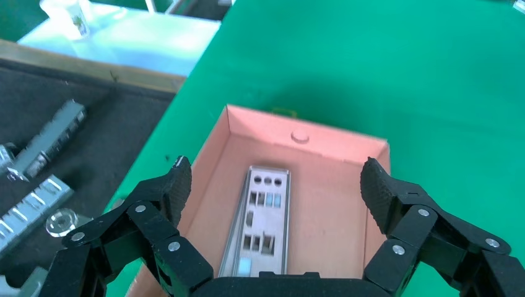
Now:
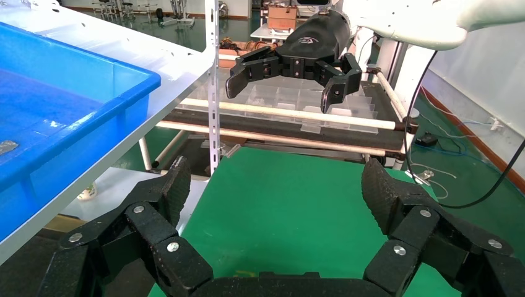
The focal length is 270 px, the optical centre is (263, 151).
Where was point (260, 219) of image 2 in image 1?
[302, 51]
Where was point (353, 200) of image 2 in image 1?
[432, 35]
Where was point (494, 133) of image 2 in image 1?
out of view
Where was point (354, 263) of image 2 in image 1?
[435, 108]
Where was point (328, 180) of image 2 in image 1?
[396, 12]
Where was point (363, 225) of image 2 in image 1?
[447, 65]
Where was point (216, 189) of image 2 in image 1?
[241, 15]
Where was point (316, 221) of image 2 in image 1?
[381, 58]
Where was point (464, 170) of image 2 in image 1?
out of view
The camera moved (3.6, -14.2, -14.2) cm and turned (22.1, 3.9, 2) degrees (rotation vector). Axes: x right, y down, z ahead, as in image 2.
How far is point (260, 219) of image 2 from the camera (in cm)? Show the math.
Same point in image 1: (302, 51)
Lens distortion: small
With the camera's turn undone = (302, 51) rotated by (-22.1, -3.9, -2) degrees = (280, 159)
Disparity in y = 159 - 219 = -60 px
Pixels from centre = 159 - 151 = 8 px
Depth = (focal length × move down - pixels from centre × move ahead) / disparity = (270 × (-14.2) - 8 × (-14.2)) / (-60) = (-3834 - (-113.6)) / (-60) = -3720.4 / (-60) = 62.0 cm
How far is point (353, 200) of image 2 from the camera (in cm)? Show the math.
Same point in image 1: (432, 35)
Lens distortion: small
With the camera's turn undone = (432, 35) rotated by (-22.1, -3.9, -2) degrees = (393, 143)
Disparity in y = 143 - 200 = -57 px
Pixels from centre = 143 - 151 = -8 px
Depth = (focal length × move down - pixels from centre × move ahead) / disparity = (270 × (-14.2) - (-8) × (-14.2)) / (-57) = (-3834 - 113.6) / (-57) = -3947.6 / (-57) = 69.3 cm
